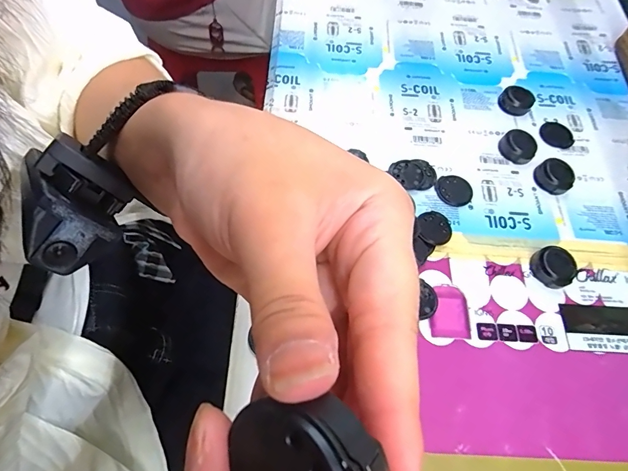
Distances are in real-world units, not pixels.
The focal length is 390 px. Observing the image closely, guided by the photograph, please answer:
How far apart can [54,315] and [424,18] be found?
1.478 ft

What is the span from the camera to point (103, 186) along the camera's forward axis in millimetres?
163

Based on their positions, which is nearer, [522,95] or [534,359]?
[534,359]

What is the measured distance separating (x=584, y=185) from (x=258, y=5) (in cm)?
59.2

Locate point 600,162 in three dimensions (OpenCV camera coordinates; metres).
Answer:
(0.256, -0.065, 0.355)

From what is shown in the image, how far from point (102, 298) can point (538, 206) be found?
370 mm

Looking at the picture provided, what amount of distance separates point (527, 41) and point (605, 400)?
0.36 m

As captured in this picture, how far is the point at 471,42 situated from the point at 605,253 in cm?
25.0

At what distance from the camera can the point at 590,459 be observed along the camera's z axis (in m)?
0.25

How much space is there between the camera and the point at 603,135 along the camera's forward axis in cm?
37.2

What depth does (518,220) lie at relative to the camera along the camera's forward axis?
1.074ft

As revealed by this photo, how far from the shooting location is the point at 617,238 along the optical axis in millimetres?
325

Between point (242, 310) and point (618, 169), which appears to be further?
point (618, 169)

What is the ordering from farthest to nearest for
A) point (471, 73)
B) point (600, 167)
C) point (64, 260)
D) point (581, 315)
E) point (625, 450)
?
point (471, 73), point (600, 167), point (581, 315), point (625, 450), point (64, 260)

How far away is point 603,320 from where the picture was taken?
11.47 inches

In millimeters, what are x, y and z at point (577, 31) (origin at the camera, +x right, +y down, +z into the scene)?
(290, -225, 437)

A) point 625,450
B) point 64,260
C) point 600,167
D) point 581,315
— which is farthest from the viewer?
point 600,167

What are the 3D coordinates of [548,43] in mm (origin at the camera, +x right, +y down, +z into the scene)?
(252, -208, 427)

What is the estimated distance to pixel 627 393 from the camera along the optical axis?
0.890 feet

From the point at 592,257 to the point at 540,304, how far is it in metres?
0.06

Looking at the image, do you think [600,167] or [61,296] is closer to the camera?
[61,296]

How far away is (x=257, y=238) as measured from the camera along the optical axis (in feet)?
0.30

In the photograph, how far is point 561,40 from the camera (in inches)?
16.89
